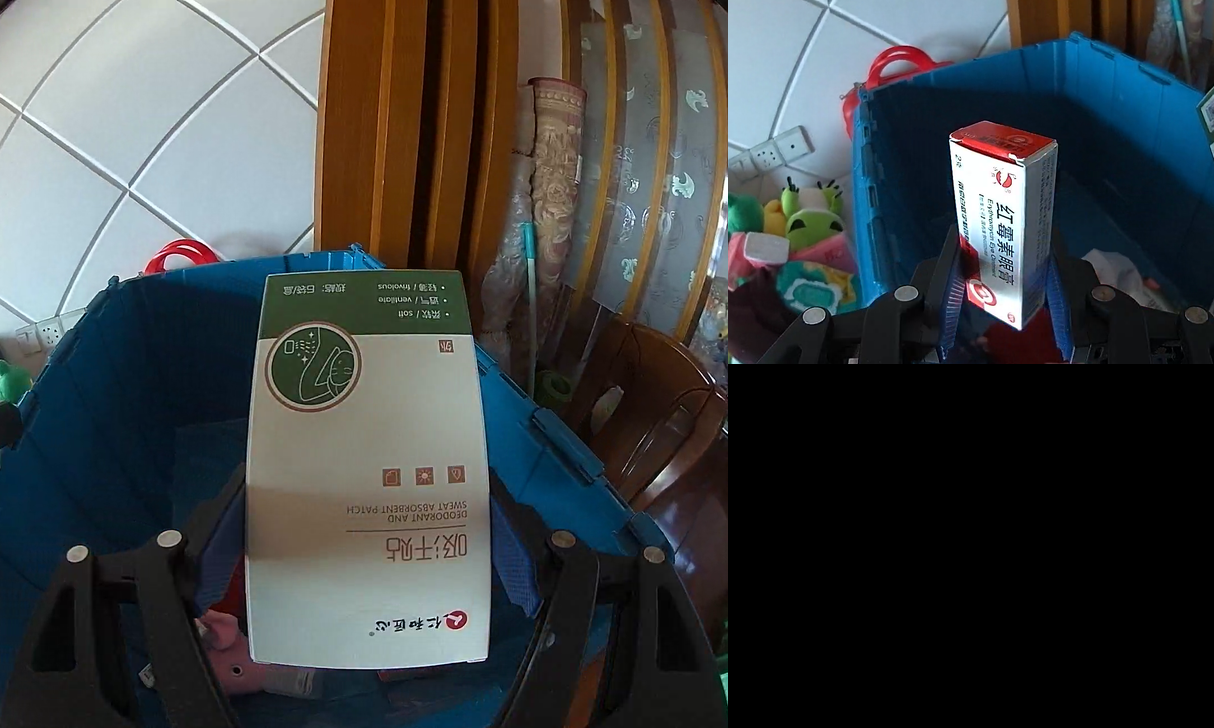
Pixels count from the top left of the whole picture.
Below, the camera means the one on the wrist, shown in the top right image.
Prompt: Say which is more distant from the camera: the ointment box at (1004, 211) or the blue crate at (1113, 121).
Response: My answer is the blue crate.

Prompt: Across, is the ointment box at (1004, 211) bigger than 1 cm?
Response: Yes

